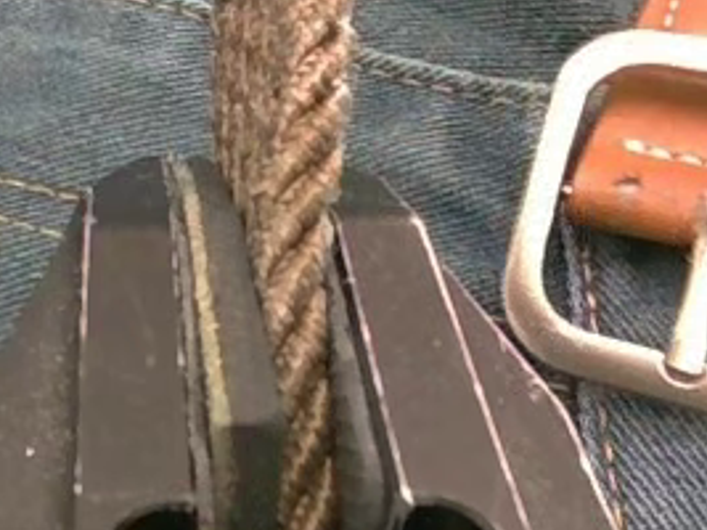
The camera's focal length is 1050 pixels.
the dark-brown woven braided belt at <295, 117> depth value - 72 millimeters
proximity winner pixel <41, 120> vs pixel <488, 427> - pixel <488, 427>
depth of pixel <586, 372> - 126 millimeters
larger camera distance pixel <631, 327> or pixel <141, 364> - pixel <631, 327>
